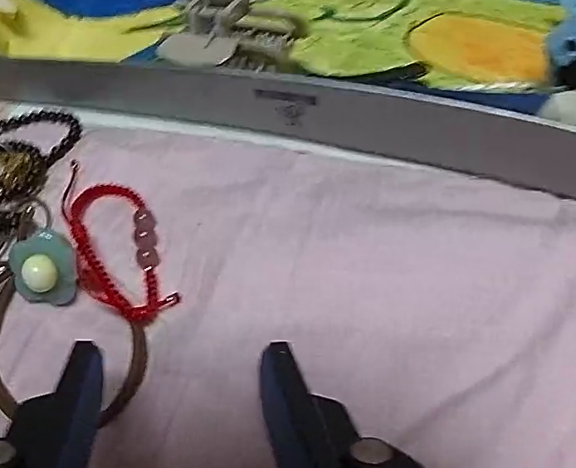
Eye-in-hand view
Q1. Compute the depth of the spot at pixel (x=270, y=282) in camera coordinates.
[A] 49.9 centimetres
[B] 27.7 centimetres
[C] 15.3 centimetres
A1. [C] 15.3 centimetres

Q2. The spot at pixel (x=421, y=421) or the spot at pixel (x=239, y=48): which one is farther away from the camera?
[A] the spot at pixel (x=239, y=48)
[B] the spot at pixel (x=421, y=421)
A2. [A] the spot at pixel (x=239, y=48)

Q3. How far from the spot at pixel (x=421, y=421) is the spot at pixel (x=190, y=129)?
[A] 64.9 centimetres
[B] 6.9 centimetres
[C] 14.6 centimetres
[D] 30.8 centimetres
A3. [C] 14.6 centimetres

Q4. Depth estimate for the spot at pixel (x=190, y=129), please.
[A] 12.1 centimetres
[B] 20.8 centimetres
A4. [B] 20.8 centimetres

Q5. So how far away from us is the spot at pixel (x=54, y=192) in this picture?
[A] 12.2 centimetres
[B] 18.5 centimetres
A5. [B] 18.5 centimetres

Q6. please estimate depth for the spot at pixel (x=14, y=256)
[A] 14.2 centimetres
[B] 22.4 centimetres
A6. [A] 14.2 centimetres

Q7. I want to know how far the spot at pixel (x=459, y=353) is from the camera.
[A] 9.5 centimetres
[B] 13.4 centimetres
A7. [B] 13.4 centimetres

